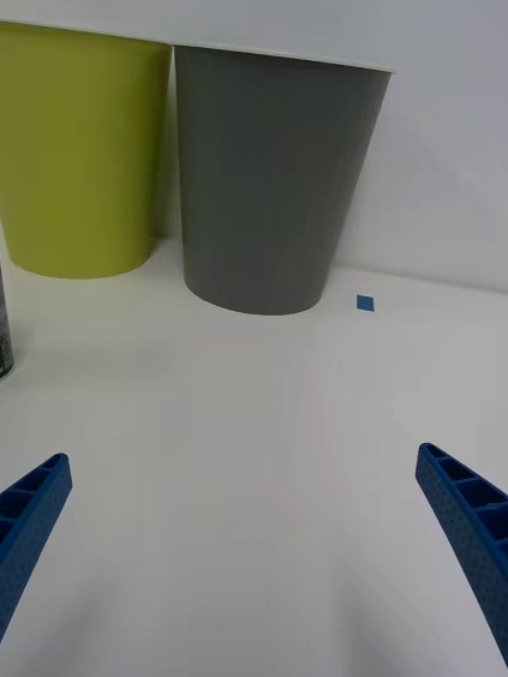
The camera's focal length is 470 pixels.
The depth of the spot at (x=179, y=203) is 60.2 centimetres.
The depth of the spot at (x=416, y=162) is 55.3 centimetres.
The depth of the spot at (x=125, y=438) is 30.1 centimetres.
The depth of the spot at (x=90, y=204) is 45.3 centimetres.
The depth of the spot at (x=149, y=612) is 21.0 centimetres.
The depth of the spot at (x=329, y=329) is 46.8 centimetres.
